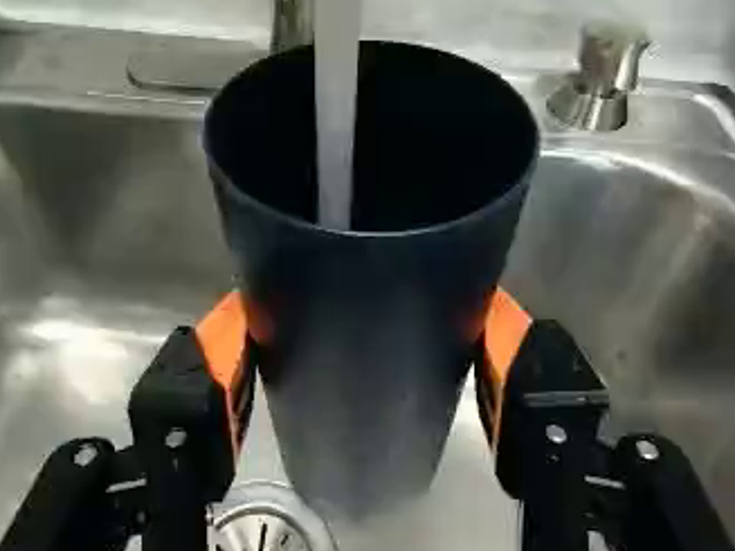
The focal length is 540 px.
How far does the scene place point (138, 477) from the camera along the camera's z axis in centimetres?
12.6

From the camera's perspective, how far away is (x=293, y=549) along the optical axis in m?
0.397

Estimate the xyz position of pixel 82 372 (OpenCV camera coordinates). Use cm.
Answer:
(-22.7, 7.5, 43.4)

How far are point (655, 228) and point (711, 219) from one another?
0.032m

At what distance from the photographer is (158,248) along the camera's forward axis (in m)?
0.420

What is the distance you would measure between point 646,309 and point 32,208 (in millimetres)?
446

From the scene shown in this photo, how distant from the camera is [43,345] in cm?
44.4

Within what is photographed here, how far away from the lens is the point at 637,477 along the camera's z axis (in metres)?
0.122

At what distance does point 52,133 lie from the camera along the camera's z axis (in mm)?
358

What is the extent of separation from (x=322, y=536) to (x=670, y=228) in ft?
1.023

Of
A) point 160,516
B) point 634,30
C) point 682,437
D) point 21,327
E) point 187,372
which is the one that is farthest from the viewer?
point 21,327

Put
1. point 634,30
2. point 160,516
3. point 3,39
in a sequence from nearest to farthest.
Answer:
1. point 160,516
2. point 634,30
3. point 3,39

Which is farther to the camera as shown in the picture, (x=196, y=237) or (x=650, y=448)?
(x=196, y=237)

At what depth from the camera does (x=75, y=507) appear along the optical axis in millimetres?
115

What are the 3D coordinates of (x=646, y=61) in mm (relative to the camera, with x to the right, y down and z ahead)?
(221, -170, 412)

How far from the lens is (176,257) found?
42.3 cm

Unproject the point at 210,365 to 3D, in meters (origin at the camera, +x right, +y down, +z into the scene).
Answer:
(-0.040, 0.022, 0.137)

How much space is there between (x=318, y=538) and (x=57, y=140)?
0.332m

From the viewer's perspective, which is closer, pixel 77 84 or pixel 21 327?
pixel 77 84

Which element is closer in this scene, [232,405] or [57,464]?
[57,464]

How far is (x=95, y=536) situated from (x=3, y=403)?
369 millimetres

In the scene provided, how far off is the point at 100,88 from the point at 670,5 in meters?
0.420

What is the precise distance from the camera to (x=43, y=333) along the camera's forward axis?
0.446 m
